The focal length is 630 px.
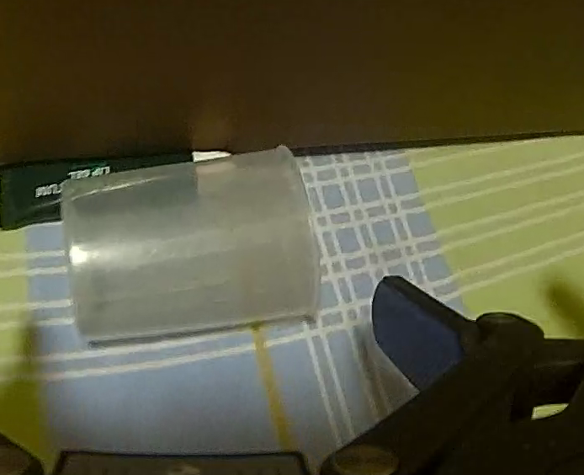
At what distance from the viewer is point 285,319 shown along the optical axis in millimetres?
208

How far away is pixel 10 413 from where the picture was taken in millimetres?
174

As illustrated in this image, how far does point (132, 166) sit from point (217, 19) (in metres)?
0.075

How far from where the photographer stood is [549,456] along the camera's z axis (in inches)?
2.59

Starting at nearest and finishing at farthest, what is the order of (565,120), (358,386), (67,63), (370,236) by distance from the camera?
1. (67,63)
2. (358,386)
3. (370,236)
4. (565,120)

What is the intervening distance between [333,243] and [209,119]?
0.209 ft

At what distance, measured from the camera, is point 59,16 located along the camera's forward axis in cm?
13.9

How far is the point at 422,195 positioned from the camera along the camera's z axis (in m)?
0.241

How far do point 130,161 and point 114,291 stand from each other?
5.4 centimetres

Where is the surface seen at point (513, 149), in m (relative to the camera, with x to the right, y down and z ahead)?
(0.098, -0.035, 0.262)

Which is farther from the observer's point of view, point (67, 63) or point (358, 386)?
point (358, 386)

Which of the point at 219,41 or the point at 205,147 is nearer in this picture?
the point at 219,41

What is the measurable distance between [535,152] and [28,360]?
0.219 metres

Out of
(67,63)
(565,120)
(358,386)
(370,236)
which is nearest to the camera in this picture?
(67,63)

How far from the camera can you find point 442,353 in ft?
0.371

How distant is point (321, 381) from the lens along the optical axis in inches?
7.98

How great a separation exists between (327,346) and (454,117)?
0.096 meters

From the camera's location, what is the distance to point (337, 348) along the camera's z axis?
0.209 m

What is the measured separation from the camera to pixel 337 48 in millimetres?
175

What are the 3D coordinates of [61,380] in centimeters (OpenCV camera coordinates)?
(-6.9, 4.6, 18.2)

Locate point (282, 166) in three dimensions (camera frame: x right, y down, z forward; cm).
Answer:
(-0.3, -2.2, 19.3)

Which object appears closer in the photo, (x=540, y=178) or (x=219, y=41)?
(x=219, y=41)

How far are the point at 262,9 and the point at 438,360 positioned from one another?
0.314 feet
